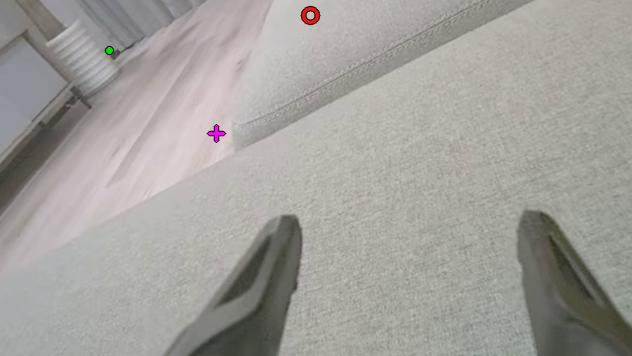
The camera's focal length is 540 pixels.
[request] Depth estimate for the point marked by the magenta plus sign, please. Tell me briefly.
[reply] 1.69 meters from the camera.
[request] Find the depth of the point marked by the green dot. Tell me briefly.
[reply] 4.06 meters or so.
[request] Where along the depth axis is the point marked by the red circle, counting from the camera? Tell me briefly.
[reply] Approximately 0.67 meters.
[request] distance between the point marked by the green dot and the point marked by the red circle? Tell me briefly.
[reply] Estimated: 3.74 meters.
